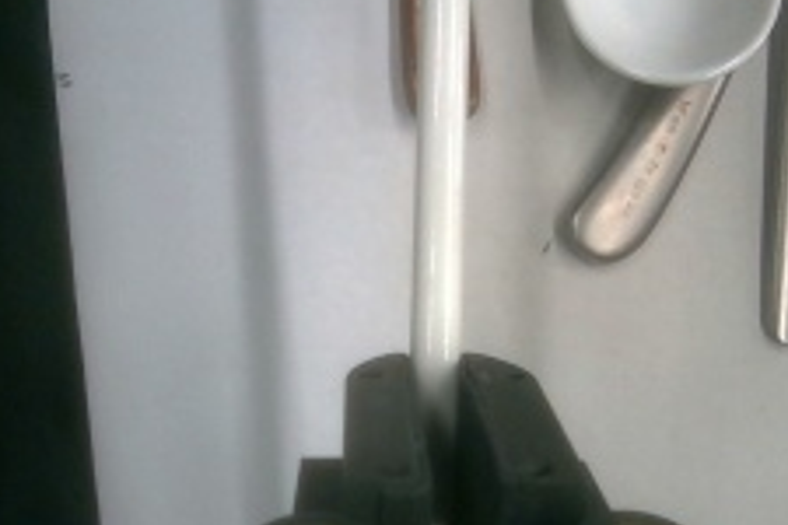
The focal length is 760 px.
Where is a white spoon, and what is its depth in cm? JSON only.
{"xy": [674, 5], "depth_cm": 15.5}
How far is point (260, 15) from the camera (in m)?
0.158
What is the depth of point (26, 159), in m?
0.183
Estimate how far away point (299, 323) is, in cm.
16.3
